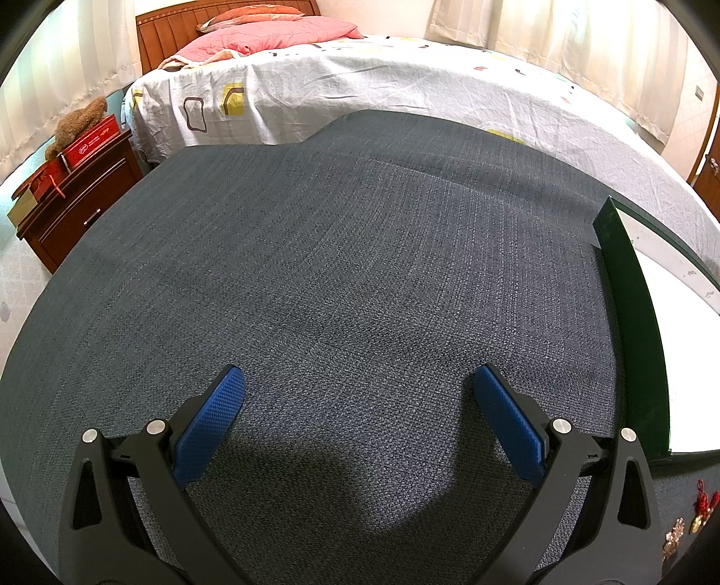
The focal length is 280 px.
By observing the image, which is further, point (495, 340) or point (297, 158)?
point (297, 158)

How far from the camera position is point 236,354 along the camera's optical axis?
11.6cm

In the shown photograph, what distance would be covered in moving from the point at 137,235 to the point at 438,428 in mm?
248

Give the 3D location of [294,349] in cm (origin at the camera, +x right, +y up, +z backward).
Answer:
(-2.9, -2.6, -11.9)

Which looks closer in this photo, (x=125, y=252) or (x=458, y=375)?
(x=458, y=375)

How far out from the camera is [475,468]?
0.087 m

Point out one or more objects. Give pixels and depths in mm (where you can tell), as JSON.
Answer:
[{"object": "bed", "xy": [360, 81], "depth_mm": 370}, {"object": "wooden nightstand", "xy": [77, 203]}]

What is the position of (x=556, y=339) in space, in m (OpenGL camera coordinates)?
(0.106, -0.026, -0.120)

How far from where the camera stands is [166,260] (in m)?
0.152

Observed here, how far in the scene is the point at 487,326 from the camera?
0.126 m

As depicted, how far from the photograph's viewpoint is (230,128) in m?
0.514

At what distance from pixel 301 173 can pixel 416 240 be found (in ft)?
0.368

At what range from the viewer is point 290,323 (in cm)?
12.7

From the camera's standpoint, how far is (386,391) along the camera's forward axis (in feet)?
0.355

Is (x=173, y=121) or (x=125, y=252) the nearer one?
(x=125, y=252)

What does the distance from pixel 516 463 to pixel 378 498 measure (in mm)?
52

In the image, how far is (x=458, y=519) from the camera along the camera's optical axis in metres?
0.075

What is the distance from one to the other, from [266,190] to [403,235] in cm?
11.0
